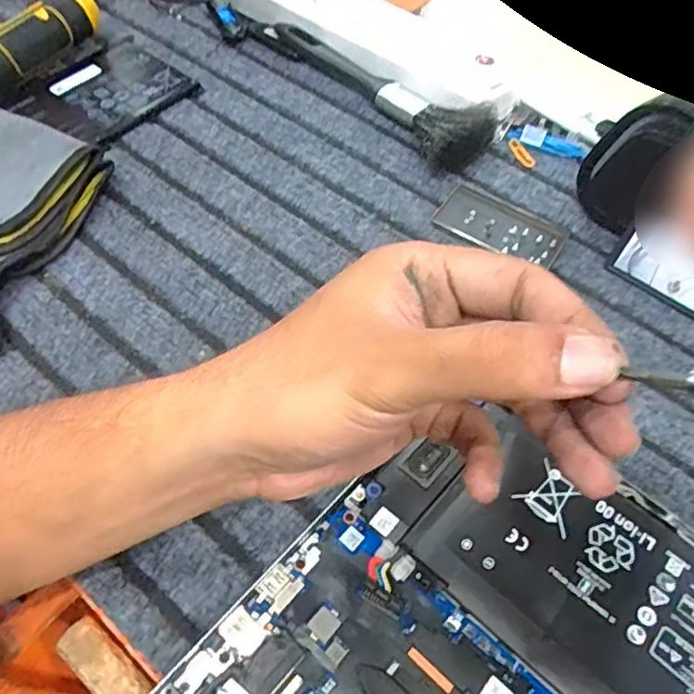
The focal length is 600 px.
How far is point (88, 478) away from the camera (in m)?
0.20

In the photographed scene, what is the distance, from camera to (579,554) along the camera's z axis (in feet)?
0.85

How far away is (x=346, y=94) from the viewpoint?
46.3 cm

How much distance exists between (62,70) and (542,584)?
1.560ft

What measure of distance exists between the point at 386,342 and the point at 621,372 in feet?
0.21

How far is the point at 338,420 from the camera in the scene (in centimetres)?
17.3

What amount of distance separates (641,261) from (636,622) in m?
0.21

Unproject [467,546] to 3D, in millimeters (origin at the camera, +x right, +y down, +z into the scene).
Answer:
(52, 87, 260)

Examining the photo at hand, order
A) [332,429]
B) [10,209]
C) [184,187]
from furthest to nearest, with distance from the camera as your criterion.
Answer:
[184,187], [10,209], [332,429]

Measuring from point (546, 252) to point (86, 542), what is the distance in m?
0.30

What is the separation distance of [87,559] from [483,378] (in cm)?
16.2

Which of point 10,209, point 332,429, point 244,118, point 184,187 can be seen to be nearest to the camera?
point 332,429

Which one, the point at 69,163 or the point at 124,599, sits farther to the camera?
the point at 69,163

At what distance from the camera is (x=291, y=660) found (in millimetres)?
235

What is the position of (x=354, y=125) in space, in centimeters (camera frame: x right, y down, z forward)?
(0.6, -16.5, 44.4)

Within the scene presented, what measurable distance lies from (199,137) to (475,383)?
34.5 centimetres

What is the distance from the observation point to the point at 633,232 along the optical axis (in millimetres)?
353

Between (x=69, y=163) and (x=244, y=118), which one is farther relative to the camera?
(x=244, y=118)

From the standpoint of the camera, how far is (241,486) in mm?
206

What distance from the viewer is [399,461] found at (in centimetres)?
28.3

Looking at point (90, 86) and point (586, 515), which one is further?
point (90, 86)

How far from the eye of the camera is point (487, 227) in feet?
1.27

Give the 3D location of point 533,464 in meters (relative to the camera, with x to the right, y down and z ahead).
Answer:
(0.088, 0.056, 0.282)
